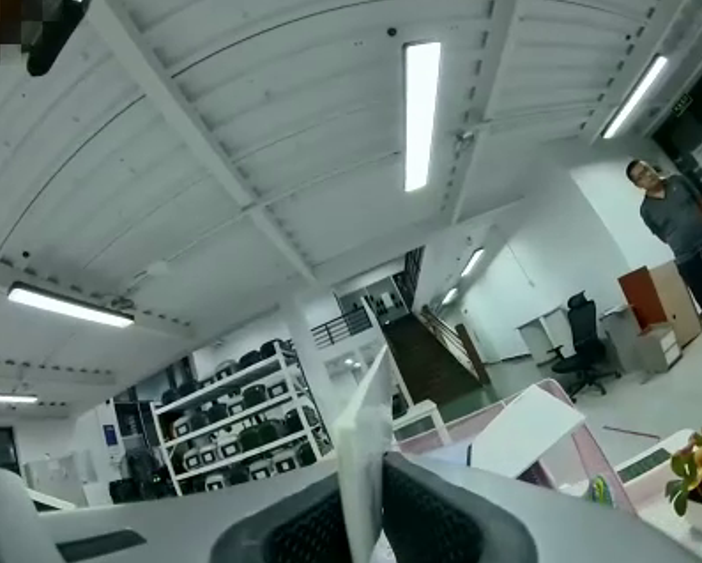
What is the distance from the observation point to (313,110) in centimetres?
169.7

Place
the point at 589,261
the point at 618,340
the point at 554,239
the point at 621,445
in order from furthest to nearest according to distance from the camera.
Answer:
the point at 554,239
the point at 589,261
the point at 618,340
the point at 621,445

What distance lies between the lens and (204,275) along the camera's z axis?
2.751 meters

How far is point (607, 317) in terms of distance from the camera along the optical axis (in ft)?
6.831

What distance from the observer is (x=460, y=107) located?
1.979m

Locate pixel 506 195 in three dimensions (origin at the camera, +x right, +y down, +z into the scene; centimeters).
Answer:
(219.2, -130.2, 343.8)

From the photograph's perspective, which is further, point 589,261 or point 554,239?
point 554,239

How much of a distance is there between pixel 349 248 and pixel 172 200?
2116 mm

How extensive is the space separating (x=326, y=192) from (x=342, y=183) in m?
0.164

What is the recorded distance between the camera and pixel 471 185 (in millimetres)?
3096

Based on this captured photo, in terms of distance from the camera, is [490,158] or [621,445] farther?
[490,158]

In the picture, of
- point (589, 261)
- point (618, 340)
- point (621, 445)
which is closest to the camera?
point (621, 445)

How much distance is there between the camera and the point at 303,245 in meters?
3.041

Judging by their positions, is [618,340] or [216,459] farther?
[216,459]

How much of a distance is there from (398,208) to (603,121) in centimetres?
278.0

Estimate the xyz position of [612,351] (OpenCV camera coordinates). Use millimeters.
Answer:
(2903, 687, 2083)

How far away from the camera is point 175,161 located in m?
1.604

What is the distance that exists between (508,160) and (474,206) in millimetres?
796

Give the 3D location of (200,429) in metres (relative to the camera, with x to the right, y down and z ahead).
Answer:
(-1.907, 1.740, 2.808)

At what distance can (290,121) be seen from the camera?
1.713 metres

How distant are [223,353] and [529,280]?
20.721 ft

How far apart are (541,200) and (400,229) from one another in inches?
76.85

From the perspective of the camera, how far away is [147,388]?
6.166m
